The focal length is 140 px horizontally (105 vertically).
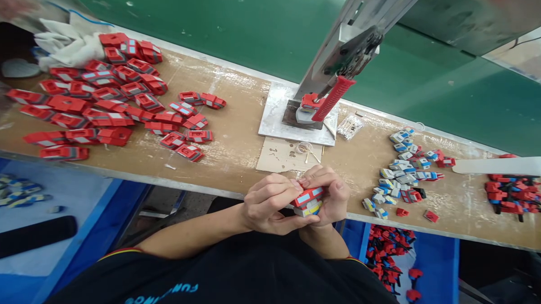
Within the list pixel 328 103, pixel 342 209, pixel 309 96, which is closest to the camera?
pixel 342 209

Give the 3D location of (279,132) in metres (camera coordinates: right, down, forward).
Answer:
(0.022, -0.061, 0.341)

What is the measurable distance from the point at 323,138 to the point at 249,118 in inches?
7.84

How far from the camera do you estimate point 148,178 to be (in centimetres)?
31.2

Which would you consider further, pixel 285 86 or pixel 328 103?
pixel 285 86

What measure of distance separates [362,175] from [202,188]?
0.405 metres

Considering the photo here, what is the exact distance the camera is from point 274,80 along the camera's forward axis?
378 mm

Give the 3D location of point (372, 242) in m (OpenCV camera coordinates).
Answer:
(0.399, 0.471, 0.521)

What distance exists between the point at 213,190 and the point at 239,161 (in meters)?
0.100

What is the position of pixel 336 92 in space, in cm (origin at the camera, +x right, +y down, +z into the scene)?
(9.1, -10.8, 18.8)

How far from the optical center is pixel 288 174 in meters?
0.342

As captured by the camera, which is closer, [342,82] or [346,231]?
[342,82]

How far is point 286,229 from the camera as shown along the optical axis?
17.5 cm

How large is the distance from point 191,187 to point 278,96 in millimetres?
352

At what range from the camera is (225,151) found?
337 mm

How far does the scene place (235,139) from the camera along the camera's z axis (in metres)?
0.347

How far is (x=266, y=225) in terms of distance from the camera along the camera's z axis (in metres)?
0.183

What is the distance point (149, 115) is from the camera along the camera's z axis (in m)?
0.302

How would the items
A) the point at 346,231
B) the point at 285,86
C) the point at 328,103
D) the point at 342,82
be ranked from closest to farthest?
the point at 342,82, the point at 328,103, the point at 285,86, the point at 346,231

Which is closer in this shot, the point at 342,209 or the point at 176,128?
the point at 342,209

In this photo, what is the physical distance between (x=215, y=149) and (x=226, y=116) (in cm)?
11.1

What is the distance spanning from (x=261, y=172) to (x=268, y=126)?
0.147m

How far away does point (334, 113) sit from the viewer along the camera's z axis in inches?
14.73
